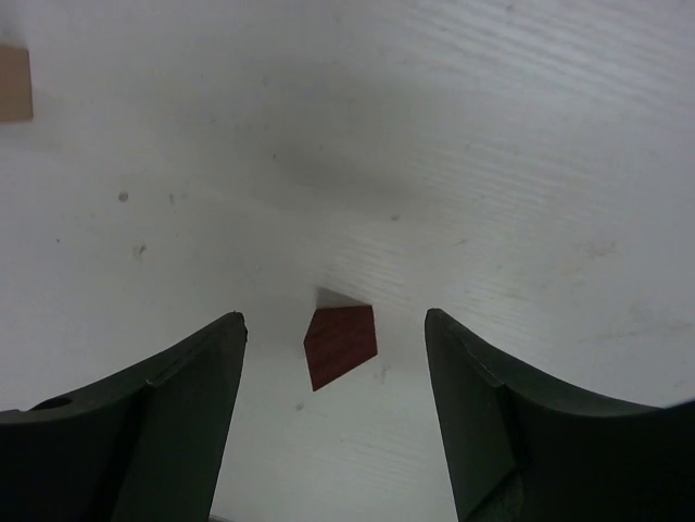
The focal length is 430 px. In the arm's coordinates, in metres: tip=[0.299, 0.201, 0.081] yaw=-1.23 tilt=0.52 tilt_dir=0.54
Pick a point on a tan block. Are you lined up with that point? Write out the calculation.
Tan block: at (14, 84)
Where the gripper would land: (352, 260)
Error right in the image ≈ -0.140 m
Error up in the image ≈ 0.079 m
Image right, in the arm's axes = (cos(yaw), sin(yaw)) = (cos(-1.23), sin(-1.23)) = (0.334, -0.942)
Image up, in the arm's axes = (-sin(yaw), cos(yaw)) = (0.942, 0.334)
Move = error right × image right + error up × image up = -0.140 × (0.334, -0.942) + 0.079 × (0.942, 0.334) = (0.028, 0.158) m
New position = tip + move = (0.299, 0.201) + (0.028, 0.158) = (0.327, 0.359) m
Distance to move = √(0.028² + 0.158²) = 0.160 m
Lined up (within 0.02 m)? 0.160 ≥ 0.02, so no
